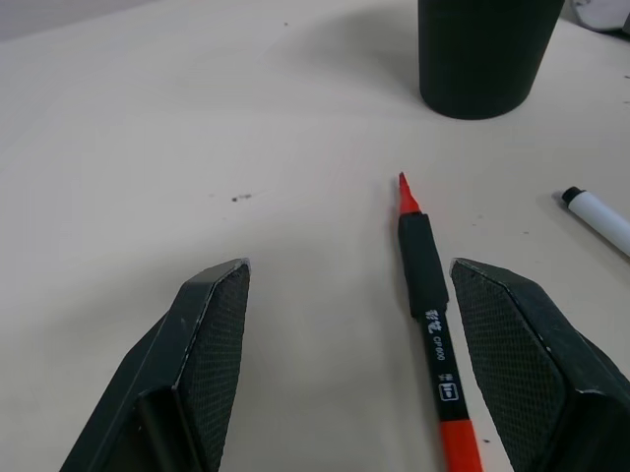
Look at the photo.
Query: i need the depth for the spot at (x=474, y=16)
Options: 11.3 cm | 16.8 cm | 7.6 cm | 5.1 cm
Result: 16.8 cm
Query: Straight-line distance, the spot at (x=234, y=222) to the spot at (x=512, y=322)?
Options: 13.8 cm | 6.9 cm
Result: 13.8 cm
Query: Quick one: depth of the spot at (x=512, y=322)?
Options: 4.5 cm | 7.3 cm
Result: 7.3 cm
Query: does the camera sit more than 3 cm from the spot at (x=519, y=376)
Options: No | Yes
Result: Yes
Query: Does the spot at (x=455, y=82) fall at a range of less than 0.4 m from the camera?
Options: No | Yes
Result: Yes
